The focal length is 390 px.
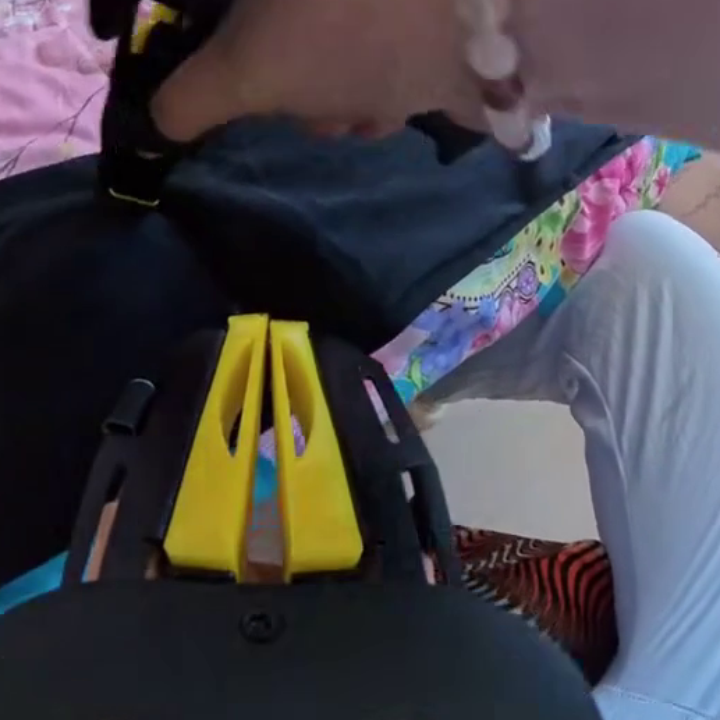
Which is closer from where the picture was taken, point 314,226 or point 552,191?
point 314,226

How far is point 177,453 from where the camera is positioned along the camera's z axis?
0.240 feet

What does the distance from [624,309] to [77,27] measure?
68.0 cm

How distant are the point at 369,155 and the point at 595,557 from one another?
407 mm

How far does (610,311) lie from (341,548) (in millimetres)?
456

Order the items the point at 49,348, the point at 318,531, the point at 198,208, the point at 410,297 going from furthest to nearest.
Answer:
the point at 410,297
the point at 198,208
the point at 49,348
the point at 318,531

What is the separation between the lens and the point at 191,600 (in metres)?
0.049

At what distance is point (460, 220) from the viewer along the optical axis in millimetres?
291

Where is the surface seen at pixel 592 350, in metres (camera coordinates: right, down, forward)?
(0.271, -0.005, 0.424)

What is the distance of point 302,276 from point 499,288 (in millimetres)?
206

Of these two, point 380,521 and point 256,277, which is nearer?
point 380,521

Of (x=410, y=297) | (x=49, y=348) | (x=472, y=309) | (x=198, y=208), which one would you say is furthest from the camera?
(x=472, y=309)

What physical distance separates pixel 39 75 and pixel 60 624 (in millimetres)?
421

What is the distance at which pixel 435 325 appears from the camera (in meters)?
0.315

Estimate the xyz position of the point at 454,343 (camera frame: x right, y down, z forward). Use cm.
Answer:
(8.4, -1.4, 34.9)

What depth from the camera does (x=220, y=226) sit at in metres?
0.224

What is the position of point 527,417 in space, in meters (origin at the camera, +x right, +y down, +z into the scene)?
(0.475, 0.164, 1.080)

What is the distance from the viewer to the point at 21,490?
141mm

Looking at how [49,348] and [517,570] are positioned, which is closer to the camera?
[49,348]

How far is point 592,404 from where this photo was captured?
0.416m

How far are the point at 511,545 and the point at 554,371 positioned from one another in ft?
0.801

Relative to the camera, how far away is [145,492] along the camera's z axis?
0.065m

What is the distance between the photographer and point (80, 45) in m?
0.237
